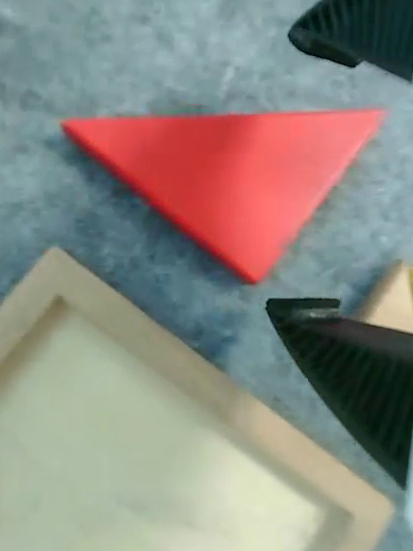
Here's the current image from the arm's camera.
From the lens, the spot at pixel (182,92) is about 134 mm away.
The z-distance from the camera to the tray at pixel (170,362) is 120 mm.
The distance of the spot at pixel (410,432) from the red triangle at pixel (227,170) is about 79 mm.
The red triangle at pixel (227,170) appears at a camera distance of 126 mm.
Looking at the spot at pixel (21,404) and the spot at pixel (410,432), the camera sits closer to the spot at pixel (410,432).
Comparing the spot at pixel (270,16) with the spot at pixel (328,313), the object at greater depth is the spot at pixel (270,16).
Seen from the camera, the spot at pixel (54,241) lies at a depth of 123 mm.
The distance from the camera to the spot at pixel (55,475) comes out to 117 mm.
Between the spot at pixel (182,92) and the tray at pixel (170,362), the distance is 78 mm.
